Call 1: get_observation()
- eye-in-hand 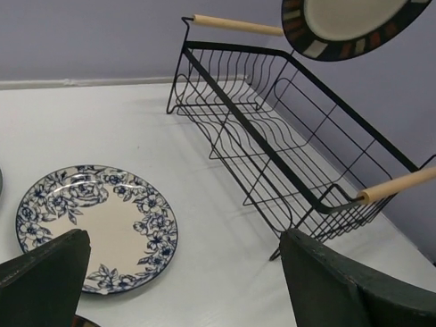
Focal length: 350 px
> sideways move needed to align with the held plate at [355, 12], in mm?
215 mm to the right
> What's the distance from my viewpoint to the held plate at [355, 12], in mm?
452 mm
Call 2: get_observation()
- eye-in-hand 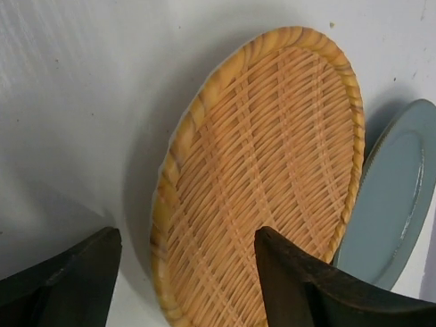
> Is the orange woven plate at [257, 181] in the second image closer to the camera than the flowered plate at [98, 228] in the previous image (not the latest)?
Yes
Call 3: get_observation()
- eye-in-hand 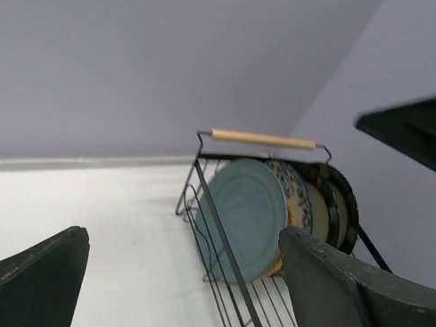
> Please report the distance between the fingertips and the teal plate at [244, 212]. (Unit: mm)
442 mm
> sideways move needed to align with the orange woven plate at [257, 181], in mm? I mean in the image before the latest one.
39 mm to the right
